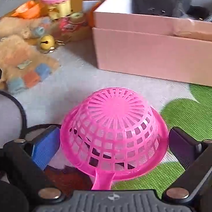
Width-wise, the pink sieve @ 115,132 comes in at 5.6 centimetres.
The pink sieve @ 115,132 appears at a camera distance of 11.2 centimetres.
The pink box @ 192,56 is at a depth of 18.6 centimetres.
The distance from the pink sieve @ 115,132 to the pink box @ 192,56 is 11.2 centimetres.
